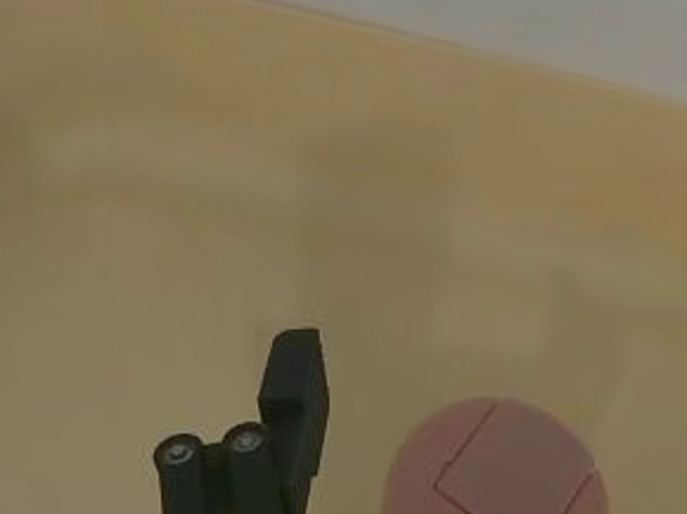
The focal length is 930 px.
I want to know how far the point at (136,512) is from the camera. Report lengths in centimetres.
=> Roughly 29.5 cm.
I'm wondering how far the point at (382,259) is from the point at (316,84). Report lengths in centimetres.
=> Roughly 6.4 cm.
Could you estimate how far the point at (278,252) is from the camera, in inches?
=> Somewhere near 13.1 in.
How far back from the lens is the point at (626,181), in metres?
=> I'd estimate 0.299 m.
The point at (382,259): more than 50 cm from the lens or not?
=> No.
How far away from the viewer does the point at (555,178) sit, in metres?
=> Somewhere near 0.308 m.
